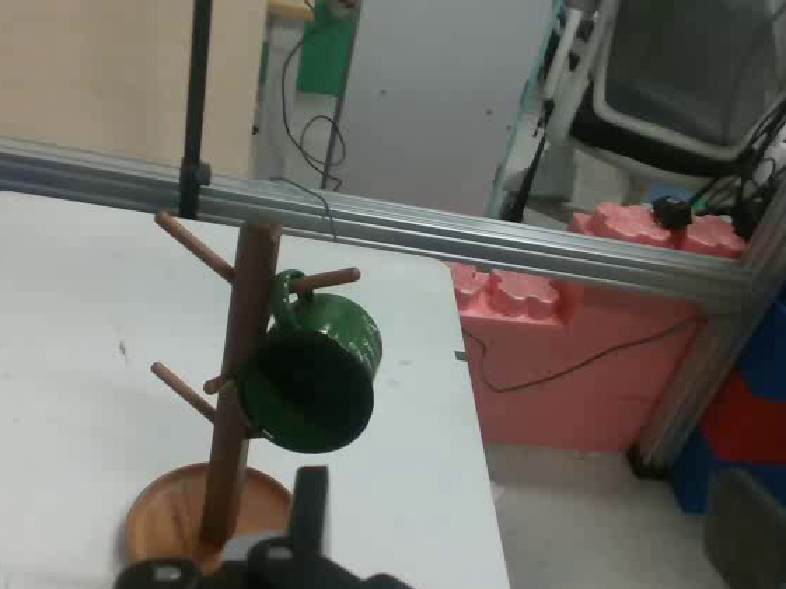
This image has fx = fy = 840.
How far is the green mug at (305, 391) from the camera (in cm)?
55.5
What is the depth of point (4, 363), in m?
0.83
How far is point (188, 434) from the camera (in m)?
0.81
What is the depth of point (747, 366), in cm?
151.3
